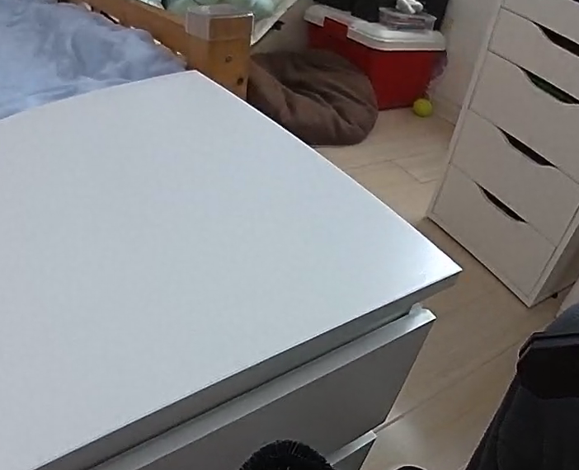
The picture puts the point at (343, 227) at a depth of 0.34m.
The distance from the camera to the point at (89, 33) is 0.78m.
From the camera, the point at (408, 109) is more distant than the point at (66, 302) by 1.53m.
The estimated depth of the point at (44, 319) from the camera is 0.25m.
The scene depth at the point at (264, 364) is 0.25m.
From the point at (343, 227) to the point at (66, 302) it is 0.18m.
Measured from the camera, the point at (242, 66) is 0.61m away.
